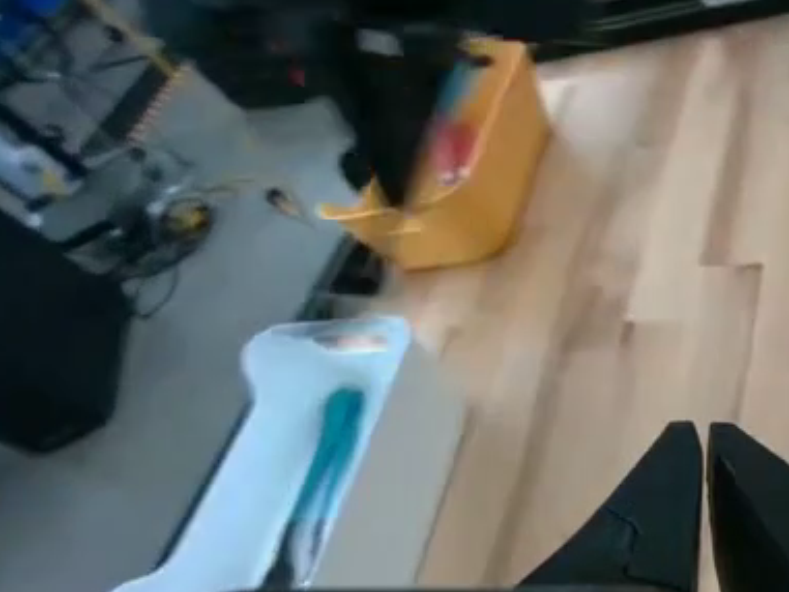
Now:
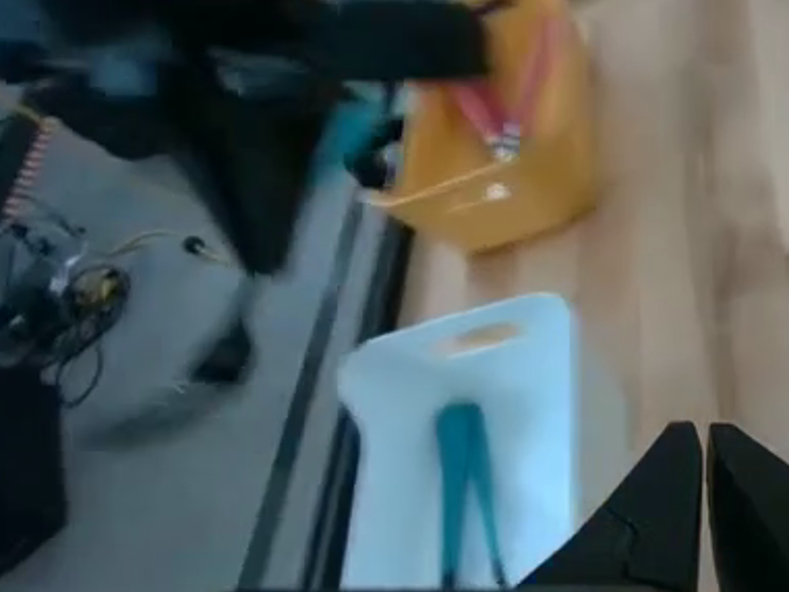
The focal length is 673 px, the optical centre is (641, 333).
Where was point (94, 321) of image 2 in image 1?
[177, 247]
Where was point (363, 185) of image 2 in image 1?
[351, 191]
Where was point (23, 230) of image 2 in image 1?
[141, 154]
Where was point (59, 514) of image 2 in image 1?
[107, 410]
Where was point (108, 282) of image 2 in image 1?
[198, 214]
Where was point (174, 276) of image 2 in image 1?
[252, 221]
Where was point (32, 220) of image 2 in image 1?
[150, 147]
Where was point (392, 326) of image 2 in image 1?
[329, 315]
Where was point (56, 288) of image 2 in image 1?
[154, 211]
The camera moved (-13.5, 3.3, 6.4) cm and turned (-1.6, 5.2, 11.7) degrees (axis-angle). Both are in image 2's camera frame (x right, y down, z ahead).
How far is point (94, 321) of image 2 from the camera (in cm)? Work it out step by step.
In image 1: (177, 247)
Lens distortion: too large to triangulate
Depth by eye ~ 231.5 cm
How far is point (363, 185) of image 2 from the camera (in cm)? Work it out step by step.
In image 1: (351, 191)
Lens distortion: small
Without the rotation = (351, 191) rotated by (1.6, -5.2, -11.7) degrees = (248, 236)
Parallax in x = 248 - 363 = -115 px
Pixels from centre = 248 - 641 = -393 px
Depth = (focal length * move right - pixels from centre * move ahead) / parallax = (673 * (-13.5) - (-393) * 6.4) / (-115) = (-9085.5 - (-2515.2)) / (-115) = -6570.3 / (-115) = 57.1 cm
